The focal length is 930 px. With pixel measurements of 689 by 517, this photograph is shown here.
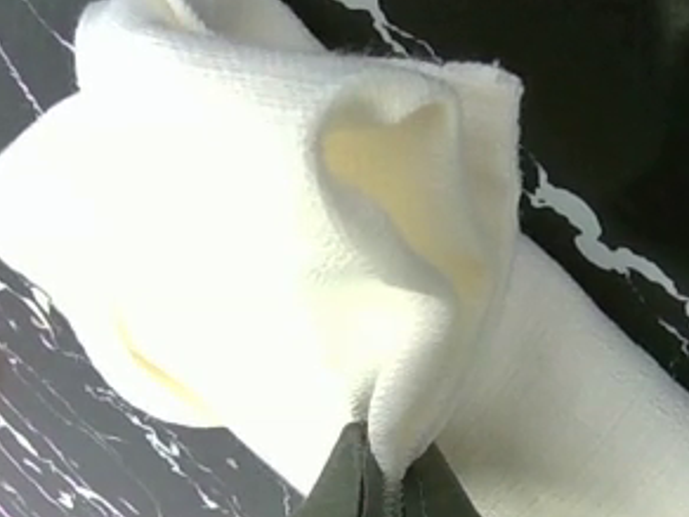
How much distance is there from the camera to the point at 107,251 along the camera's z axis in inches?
7.23

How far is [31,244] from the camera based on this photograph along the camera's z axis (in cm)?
19.4

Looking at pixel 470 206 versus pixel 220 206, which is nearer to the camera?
pixel 470 206

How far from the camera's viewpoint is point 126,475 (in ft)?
1.076

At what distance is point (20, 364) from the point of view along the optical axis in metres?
0.324

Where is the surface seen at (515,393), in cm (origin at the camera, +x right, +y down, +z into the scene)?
(2.8, 2.2, 14.6)

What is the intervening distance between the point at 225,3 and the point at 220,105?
0.019 m

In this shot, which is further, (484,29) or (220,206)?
(220,206)

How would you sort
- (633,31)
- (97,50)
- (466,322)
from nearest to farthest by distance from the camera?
(633,31) → (466,322) → (97,50)

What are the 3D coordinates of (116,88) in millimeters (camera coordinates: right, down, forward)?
(-36, -27, 155)

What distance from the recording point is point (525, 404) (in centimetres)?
14.7

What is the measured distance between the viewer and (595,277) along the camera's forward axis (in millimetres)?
140

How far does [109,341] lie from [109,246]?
32 millimetres

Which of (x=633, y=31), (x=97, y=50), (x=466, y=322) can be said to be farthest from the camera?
(x=97, y=50)

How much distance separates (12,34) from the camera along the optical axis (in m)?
0.201

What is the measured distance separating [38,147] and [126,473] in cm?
18.2

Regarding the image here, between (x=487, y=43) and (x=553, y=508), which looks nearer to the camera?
(x=487, y=43)

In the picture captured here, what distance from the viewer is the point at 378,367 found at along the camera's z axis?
0.137 metres

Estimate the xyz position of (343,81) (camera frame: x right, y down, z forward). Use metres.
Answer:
(0.000, -0.023, 0.124)

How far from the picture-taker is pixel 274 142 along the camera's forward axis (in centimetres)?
13.1

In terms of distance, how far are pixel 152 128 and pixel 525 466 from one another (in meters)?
0.082

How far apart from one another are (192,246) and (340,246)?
42mm
